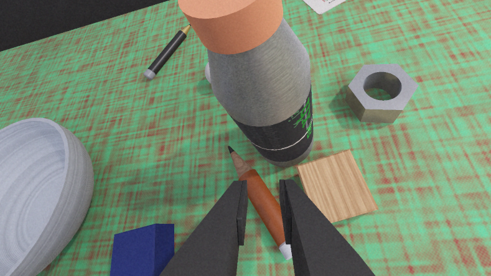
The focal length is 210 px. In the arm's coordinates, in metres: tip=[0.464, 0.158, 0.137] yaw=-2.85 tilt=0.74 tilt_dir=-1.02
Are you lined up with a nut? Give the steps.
Nut: at (385, 82)
Where the gripper would land if it went straight down: (276, 199)
Error right in the image ≈ 0.090 m
Error up in the image ≈ 0.080 m
Image right, in the arm's axes = (cos(yaw), sin(yaw)) = (cos(-2.85), sin(-2.85)) = (-0.958, -0.287)
Image up, in the arm's axes = (-sin(yaw), cos(yaw)) = (0.287, -0.958)
Move = error right * image right + error up * image up = 0.090 * (-0.958, -0.287) + 0.080 * (0.287, -0.958) = (-0.063, -0.102) m
Target = tip + move = (0.464, 0.158) + (-0.063, -0.102) = (0.401, 0.056) m
Distance to move = sqrt((-0.063)^2 + (-0.102)^2) = 0.120 m
Lined up (within 0.02 m)? 0.120 >= 0.02, so no
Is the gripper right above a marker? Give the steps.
Marker: at (262, 202)
Where the gripper would land if it went straight down: (276, 199)
Error right in the image ≈ -0.007 m
Error up in the image ≈ -0.003 m
Image right, in the arm's axes = (cos(yaw), sin(yaw)) = (cos(-2.85), sin(-2.85)) = (-0.958, -0.287)
Image up, in the arm's axes = (-sin(yaw), cos(yaw)) = (0.287, -0.958)
Move = error right * image right + error up * image up = -0.007 * (-0.958, -0.287) + (-0.003) * (0.287, -0.958) = (0.006, 0.005) m
Target = tip + move = (0.464, 0.158) + (0.006, 0.005) = (0.470, 0.163) m
Distance to move = sqrt(0.006^2 + 0.005^2) = 0.008 m
Lined up (within 0.02 m)? 0.008 < 0.02, so yes
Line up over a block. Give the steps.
Block: at (336, 186)
Where the gripper would land if it went straight down: (276, 199)
Error right in the image ≈ 0.040 m
Error up in the image ≈ 0.002 m
Image right, in the arm's axes = (cos(yaw), sin(yaw)) = (cos(-2.85), sin(-2.85)) = (-0.958, -0.287)
Image up, in the arm's axes = (-sin(yaw), cos(yaw)) = (0.287, -0.958)
Move = error right * image right + error up * image up = 0.040 * (-0.958, -0.287) + 0.002 * (0.287, -0.958) = (-0.038, -0.013) m
Target = tip + move = (0.464, 0.158) + (-0.038, -0.013) = (0.426, 0.145) m
Distance to move = sqrt((-0.038)^2 + (-0.013)^2) = 0.040 m
Lined up before moving (within 0.02 m)? 0.040 >= 0.02, so no
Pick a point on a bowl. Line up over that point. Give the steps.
Bowl: at (37, 192)
Where the gripper would land if it went straight down: (276, 199)
Error right in the image ≈ -0.232 m
Error up in the image ≈ 0.016 m
Image right, in the arm's axes = (cos(yaw), sin(yaw)) = (cos(-2.85), sin(-2.85)) = (-0.958, -0.287)
Image up, in the arm's axes = (-sin(yaw), cos(yaw)) = (0.287, -0.958)
Move = error right * image right + error up * image up = -0.232 * (-0.958, -0.287) + 0.016 * (0.287, -0.958) = (0.227, 0.051) m
Target = tip + move = (0.464, 0.158) + (0.227, 0.051) = (0.691, 0.209) m
Distance to move = sqrt(0.227^2 + 0.051^2) = 0.233 m
Lined up before moving (within 0.02 m)? 0.233 >= 0.02, so no
